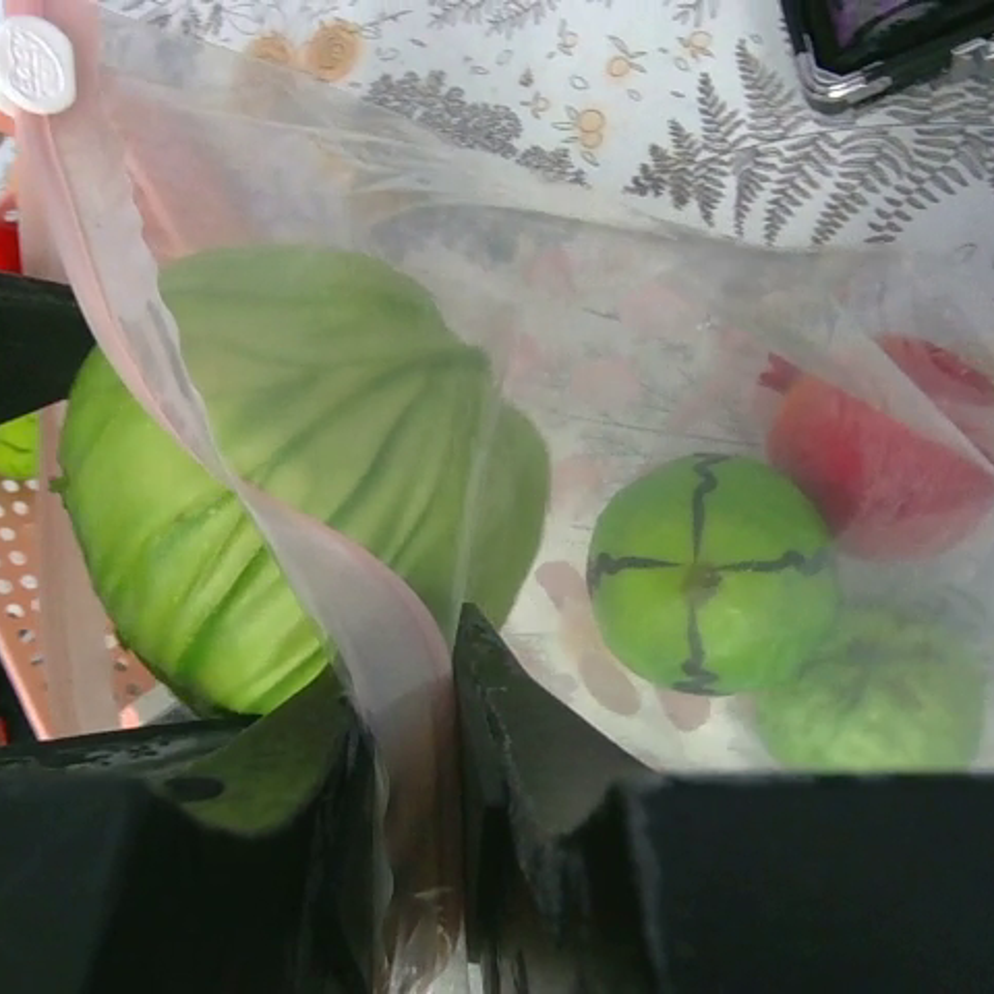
Tallying items from right to left across the image, does the green fruit at x=696, y=640 get tallied before the red apple at x=905, y=495? No.
To push the green fruit at x=696, y=640 off the nearer of the photo's left and right edges, which side of it do I poke, left or right? Left.
Between saying the red apple at x=905, y=495 is on the photo's right and saying it is on the photo's left, which is the mistake, the first or the second? The second.
